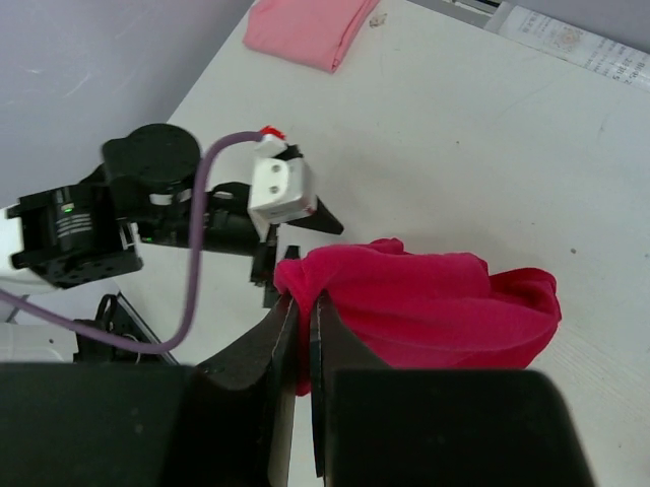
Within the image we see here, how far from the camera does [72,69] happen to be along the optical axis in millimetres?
652

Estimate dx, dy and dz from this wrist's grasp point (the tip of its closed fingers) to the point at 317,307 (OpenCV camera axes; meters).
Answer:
(0.004, 0.001, -0.031)

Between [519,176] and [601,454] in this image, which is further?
[519,176]

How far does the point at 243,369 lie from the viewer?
0.240 feet

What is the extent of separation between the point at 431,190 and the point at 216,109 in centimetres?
43.7

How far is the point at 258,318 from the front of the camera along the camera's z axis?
0.61 meters

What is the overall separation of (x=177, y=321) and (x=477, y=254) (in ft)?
1.60

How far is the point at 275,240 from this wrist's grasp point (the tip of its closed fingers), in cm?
22.0

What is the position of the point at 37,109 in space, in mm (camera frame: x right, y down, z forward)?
(-476, -232, 648)

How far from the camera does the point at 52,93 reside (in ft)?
2.14

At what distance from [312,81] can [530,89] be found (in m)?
0.34

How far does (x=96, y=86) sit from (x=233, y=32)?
0.27 metres

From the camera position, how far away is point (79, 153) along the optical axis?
2.435 ft

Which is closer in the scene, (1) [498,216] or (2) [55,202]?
(2) [55,202]

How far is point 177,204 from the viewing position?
0.32 m

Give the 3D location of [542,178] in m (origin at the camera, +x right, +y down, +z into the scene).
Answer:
(0.281, -0.093, 0.510)

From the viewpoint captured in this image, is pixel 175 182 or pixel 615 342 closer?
pixel 175 182

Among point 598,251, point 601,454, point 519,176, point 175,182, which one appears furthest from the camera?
point 519,176

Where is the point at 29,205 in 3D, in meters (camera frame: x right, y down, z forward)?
(-0.242, -0.036, 0.321)

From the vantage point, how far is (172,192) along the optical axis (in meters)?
0.30

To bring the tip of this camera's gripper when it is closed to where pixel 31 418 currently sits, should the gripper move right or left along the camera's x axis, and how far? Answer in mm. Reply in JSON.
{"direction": "left", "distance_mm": 17}

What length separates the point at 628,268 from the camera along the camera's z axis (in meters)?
0.45

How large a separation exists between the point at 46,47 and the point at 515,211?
73.4cm

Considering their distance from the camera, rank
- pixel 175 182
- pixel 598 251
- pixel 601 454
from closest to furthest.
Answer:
pixel 175 182 → pixel 601 454 → pixel 598 251

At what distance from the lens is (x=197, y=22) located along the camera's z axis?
0.75 meters

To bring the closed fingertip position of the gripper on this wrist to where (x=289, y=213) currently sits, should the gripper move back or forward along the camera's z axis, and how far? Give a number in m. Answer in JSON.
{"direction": "forward", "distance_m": 0.177}

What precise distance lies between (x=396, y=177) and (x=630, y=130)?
292 mm
